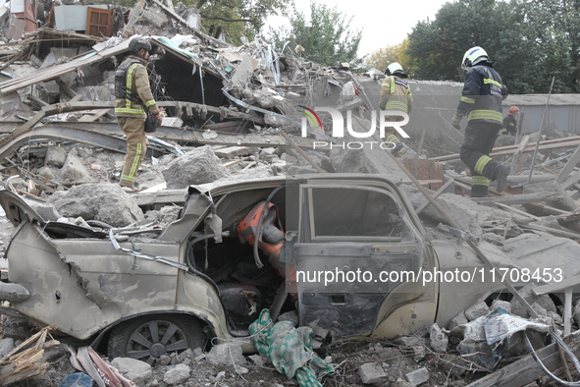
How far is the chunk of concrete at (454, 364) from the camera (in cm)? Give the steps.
Endpoints: (440, 359), (465, 370)
Physical size: about 18.9 cm
Size in the image = sqrt((465 - 440)^2 + (370 - 359)^2) = 27 px
Focal length: about 450 px
Distance = focal length * physical size / size in the image = 450 * 18.9 / 27 = 315.0 cm
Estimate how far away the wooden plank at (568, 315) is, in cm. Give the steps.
Endpoints: (568, 289), (567, 335)
Physical size: about 34.0 cm
Size in the image = sqrt((568 - 567)^2 + (335 - 289)^2) = 46 px
Distance = focal length * physical size / size in the image = 450 * 34.0 / 46 = 332.6 cm
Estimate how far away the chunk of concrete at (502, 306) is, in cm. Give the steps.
Endpoints: (490, 307), (511, 309)
Physical size: about 15.6 cm
Size in the image = sqrt((511 - 490)^2 + (309 - 307)^2) = 21 px
Distance = focal length * physical size / size in the image = 450 * 15.6 / 21 = 334.3 cm
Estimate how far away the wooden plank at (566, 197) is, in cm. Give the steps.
Endpoints: (553, 183), (578, 209)
Physical size: about 39.7 cm
Size in the image = sqrt((578 - 553)^2 + (209 - 183)^2) = 36 px
Distance = focal length * physical size / size in the image = 450 * 39.7 / 36 = 496.2 cm
